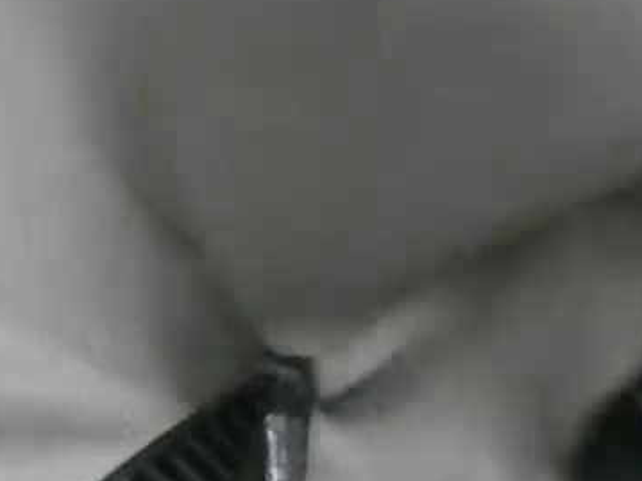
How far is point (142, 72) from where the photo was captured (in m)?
0.111

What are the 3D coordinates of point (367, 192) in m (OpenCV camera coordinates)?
(0.007, -0.007, 0.115)

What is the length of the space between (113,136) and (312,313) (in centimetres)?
4.0

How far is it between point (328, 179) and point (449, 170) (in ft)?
0.057

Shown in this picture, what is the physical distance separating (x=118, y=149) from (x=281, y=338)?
0.040m

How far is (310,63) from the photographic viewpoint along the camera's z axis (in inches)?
4.21

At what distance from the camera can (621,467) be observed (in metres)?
0.102

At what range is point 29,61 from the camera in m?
0.112

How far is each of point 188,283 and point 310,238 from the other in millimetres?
22

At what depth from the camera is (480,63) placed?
10.2 cm

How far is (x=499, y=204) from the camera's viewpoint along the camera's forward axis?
0.113 meters

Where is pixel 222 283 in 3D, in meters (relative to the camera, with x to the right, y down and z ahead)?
(-0.016, 0.007, 0.128)

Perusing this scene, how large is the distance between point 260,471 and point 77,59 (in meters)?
0.062

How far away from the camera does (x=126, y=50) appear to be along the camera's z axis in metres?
0.110

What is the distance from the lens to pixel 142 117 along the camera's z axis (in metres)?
0.115

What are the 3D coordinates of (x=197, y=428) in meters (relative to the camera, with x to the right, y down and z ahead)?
(-0.017, 0.026, 0.113)

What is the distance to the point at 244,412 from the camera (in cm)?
11.9
